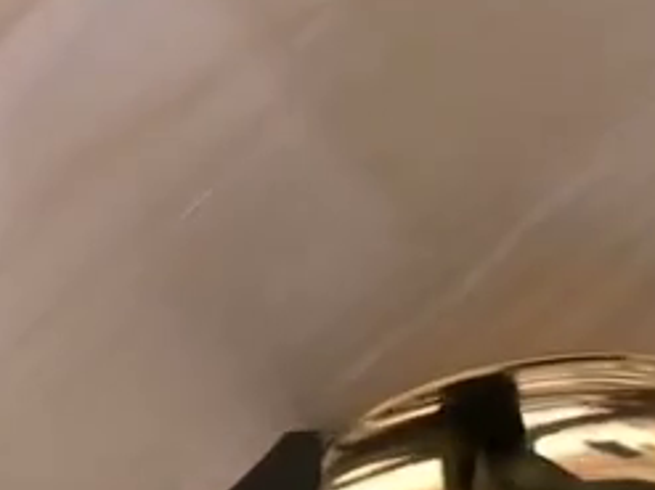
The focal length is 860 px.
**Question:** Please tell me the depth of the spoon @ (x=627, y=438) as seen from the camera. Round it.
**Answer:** 10 centimeters.

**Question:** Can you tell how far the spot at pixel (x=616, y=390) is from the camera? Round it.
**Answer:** 10 centimeters.

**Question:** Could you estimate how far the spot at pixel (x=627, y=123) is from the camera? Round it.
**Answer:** 9 centimeters.

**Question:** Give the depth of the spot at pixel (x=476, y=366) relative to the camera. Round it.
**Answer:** 10 centimeters.

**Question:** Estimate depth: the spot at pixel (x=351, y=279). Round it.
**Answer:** 9 centimeters.

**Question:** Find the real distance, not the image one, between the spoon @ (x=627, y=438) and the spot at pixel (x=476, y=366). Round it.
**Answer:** 2 centimeters.

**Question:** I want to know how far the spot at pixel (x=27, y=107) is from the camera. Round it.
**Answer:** 9 centimeters.

